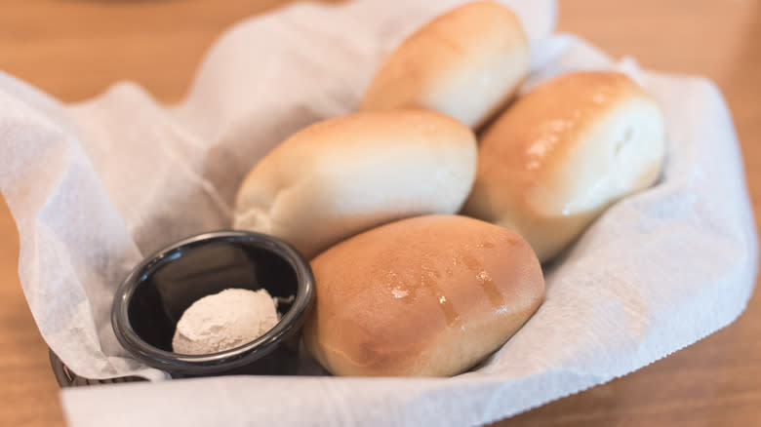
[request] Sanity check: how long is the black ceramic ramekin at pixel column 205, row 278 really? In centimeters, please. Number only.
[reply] 6.8
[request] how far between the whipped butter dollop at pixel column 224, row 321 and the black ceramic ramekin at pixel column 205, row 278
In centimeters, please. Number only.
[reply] 2.9
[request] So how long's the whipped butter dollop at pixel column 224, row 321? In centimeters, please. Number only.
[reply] 3.5
